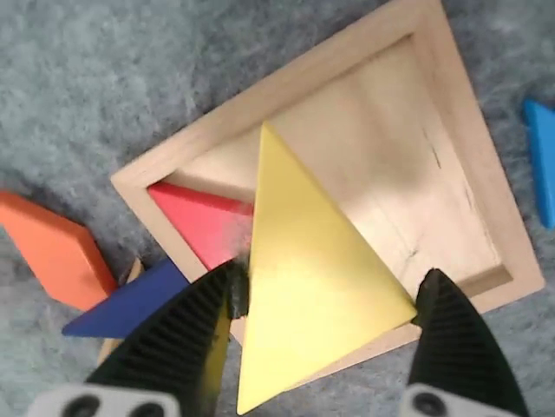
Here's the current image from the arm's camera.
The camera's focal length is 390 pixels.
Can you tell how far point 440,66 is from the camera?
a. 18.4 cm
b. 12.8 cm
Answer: b
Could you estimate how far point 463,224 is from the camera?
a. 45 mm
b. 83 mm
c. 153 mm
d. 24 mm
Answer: c
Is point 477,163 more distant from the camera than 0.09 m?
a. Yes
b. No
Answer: a
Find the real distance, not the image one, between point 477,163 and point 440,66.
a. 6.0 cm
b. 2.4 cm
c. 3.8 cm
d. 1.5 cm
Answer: c
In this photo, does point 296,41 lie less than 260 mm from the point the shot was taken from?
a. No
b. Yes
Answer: b
